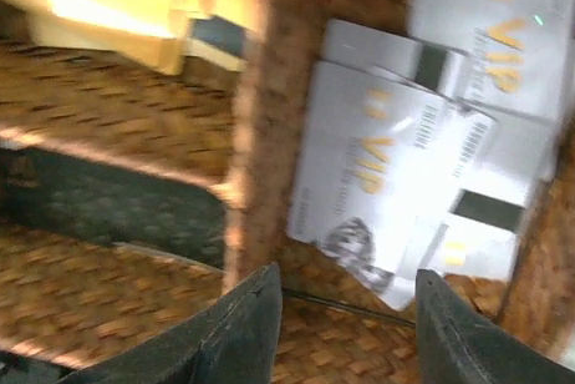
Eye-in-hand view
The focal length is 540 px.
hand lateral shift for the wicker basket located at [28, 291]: left 14.4 centimetres
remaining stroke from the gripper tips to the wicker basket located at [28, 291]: 4.4 centimetres
